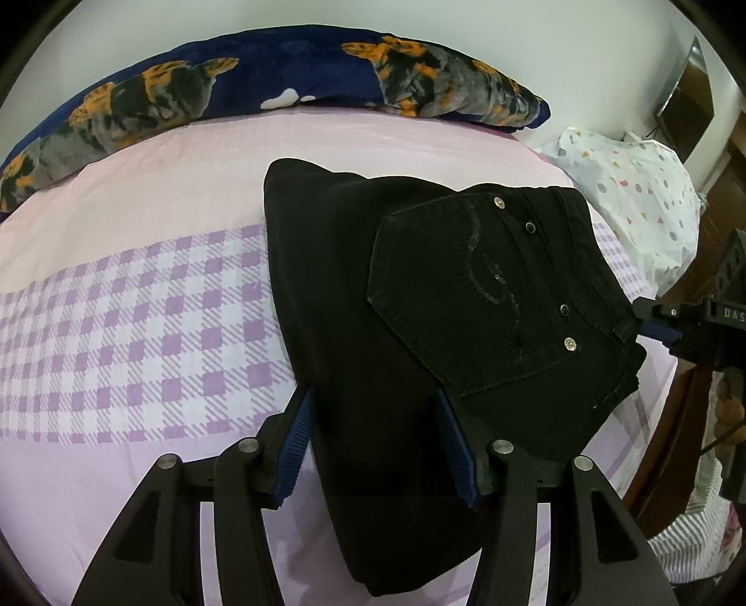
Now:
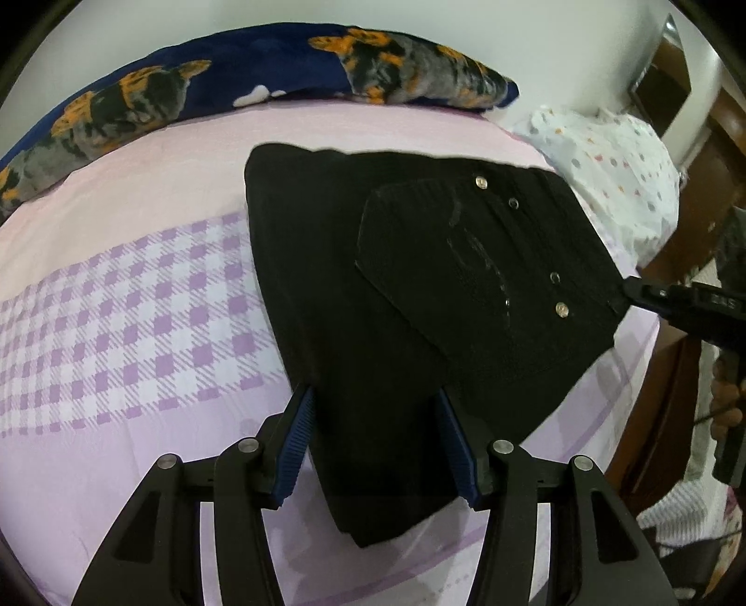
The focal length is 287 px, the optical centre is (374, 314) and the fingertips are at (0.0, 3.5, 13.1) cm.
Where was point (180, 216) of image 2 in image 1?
[196, 224]
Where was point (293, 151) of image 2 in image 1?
[314, 168]
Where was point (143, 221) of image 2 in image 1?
[156, 225]
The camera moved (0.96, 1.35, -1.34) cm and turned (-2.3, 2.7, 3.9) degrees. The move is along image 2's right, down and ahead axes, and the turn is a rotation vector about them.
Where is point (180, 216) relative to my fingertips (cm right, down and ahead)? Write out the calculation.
In image 1: (196, 224)
Lens distortion: too large to triangulate
Depth ≈ 18.4 cm
Right of the camera ≈ -15.7 cm
Down from the camera ≈ -8.0 cm
Offset = (right, down, depth) − fingertips = (-15.7, -8.0, 18.4) − (0.0, 3.5, 13.1) = (-15.7, -11.5, 5.3) cm
Is that point where the fingertips would close? no
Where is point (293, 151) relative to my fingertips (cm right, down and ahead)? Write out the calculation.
In image 1: (314, 168)
Lens distortion: too large to triangulate
Depth ≈ 17.0 cm
Right of the camera ≈ -5.5 cm
Down from the camera ≈ -11.3 cm
Offset = (right, down, depth) − fingertips = (-5.5, -11.3, 17.0) − (0.0, 3.5, 13.1) = (-5.5, -14.8, 3.9) cm
Is that point where the fingertips would close? no
